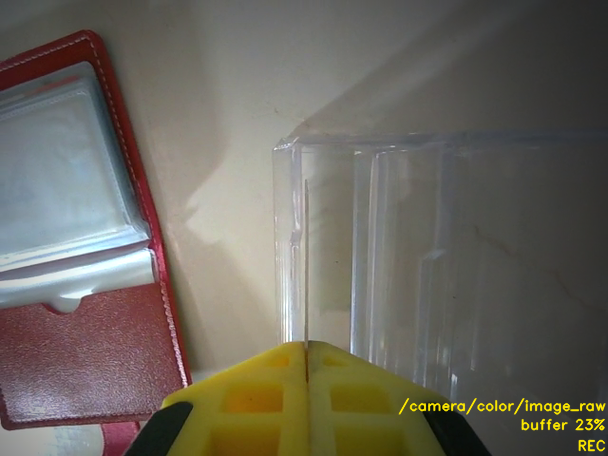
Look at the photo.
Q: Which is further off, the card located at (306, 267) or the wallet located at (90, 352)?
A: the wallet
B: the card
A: A
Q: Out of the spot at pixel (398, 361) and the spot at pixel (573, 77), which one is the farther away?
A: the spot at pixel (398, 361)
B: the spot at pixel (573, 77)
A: A
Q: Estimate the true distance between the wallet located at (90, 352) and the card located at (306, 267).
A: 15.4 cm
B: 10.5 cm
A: B
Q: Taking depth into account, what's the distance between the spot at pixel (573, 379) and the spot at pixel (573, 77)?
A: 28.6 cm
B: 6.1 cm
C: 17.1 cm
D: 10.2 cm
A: D
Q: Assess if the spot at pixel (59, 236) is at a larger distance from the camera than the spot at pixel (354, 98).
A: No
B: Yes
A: B
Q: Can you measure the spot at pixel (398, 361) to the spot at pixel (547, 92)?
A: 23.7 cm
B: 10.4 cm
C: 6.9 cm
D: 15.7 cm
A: B
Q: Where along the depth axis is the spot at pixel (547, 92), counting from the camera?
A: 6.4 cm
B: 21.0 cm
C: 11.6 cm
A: C
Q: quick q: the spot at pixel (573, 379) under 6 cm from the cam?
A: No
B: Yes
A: A
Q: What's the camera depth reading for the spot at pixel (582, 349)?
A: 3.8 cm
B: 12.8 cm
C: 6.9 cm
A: B
